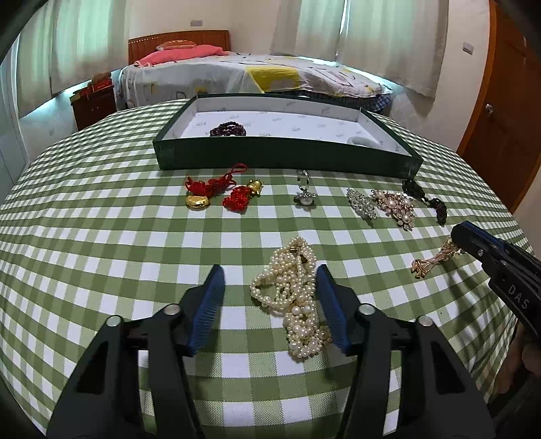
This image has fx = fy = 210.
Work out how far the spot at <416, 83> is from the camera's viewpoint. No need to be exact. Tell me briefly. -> The spot at <416, 83> appears at a camera distance of 41 inches.
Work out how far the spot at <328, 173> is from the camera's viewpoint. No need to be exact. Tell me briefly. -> The spot at <328, 173> appears at a camera distance of 9 inches.
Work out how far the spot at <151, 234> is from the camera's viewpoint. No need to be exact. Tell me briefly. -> The spot at <151, 234> appears at a camera distance of 6 inches.
